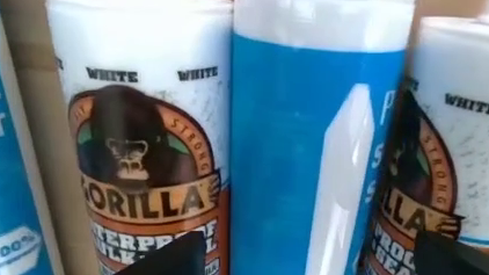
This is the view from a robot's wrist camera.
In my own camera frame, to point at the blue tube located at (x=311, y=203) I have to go up.
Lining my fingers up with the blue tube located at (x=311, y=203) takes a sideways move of 2 mm left.
